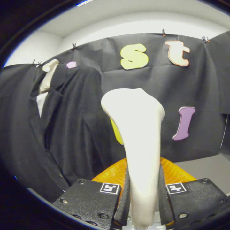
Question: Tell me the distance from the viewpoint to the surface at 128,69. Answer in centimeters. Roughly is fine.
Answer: ~65 cm

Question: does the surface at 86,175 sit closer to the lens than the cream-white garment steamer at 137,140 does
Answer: no

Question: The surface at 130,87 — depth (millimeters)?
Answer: ~664 mm

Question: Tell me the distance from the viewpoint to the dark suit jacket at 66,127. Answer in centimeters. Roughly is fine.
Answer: ~27 cm

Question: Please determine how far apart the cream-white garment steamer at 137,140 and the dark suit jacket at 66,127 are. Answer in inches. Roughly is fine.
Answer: ~9 in

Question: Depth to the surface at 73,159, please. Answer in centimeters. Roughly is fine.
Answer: ~27 cm

